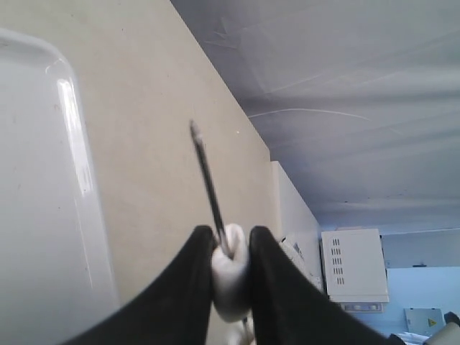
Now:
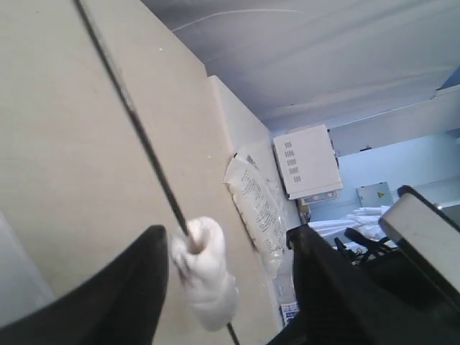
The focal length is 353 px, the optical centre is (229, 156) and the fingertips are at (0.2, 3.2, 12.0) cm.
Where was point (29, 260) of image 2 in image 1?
[114, 287]
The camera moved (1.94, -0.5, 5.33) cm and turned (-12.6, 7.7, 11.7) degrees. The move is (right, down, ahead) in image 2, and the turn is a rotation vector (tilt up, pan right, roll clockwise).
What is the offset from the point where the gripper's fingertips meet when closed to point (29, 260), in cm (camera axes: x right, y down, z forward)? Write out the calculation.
In image 1: (114, 287)
Lens distortion: small
Without the rotation = (114, 287) rotated by (12.6, -7.7, -11.7) degrees = (90, 233)
Parallax in x = 90 - 29 = 61 px
Pixels from centre = 90 - 229 = -139 px
Depth = (focal length * move right - pixels from centre * move ahead) / parallax = (353 * 1.94 - (-139) * 5.33) / 61 = (684.82 - (-740.87)) / 61 = 1425.69 / 61 = 23.4 cm
Right of the camera ≈ -13.1 cm
Down from the camera ≈ 6.8 cm
Offset = (right, down, depth) - fingertips = (-13.1, 6.8, 23.4) - (0.2, 3.2, 12.0) = (-13.3, 3.6, 11.4) cm
Between the fingers? no
